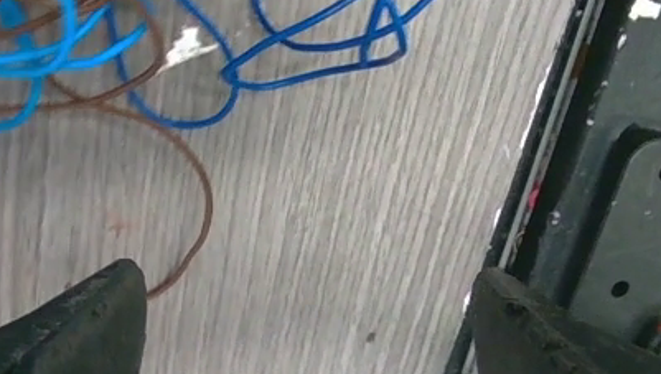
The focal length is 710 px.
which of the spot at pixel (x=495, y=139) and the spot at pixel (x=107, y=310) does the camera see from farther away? the spot at pixel (x=495, y=139)
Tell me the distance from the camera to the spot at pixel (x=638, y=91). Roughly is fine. ~207mm
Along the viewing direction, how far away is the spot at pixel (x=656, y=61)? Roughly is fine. ~204mm
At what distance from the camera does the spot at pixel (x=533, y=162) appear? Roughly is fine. ~212mm
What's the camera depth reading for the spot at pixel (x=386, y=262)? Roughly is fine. ~214mm
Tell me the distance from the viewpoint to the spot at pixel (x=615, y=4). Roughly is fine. ~198mm
